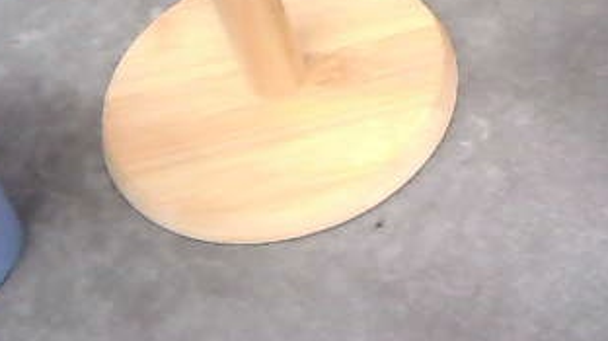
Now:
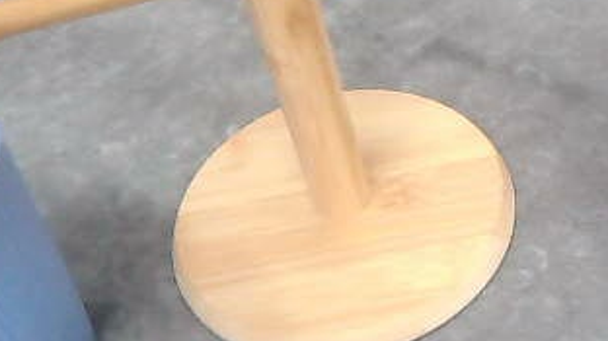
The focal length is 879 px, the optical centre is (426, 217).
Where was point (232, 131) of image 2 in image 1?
[157, 13]
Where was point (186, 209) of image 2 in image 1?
[111, 95]
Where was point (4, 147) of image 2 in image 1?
out of view
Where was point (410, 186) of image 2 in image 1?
[344, 59]
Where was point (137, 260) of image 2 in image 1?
[64, 150]
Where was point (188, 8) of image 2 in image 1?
out of view
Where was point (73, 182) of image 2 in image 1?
out of view
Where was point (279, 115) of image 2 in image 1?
out of view
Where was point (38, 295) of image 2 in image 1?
out of view
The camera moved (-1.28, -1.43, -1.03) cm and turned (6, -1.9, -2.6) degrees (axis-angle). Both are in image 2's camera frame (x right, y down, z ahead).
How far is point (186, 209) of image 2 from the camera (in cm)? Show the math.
Match in image 1: (111, 95)
Lens distortion: small
Without the rotation = (111, 95) rotated by (-6, 1.9, 2.6) degrees = (150, 175)
Disparity in x = 150 - 186 = -36 px
Pixels from centre = 150 - 426 = -276 px
Depth = (focal length × move right - pixels from centre × move ahead) / disparity = (879 × (-1.28) - (-276) × (-1.03)) / (-36) = (-1125.12 - 284.28) / (-36) = -1409.4 / (-36) = 39.2 cm
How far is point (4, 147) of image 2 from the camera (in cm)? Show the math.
Match in image 1: out of view, so can't triangulate
Depth ≈ 29.7 cm
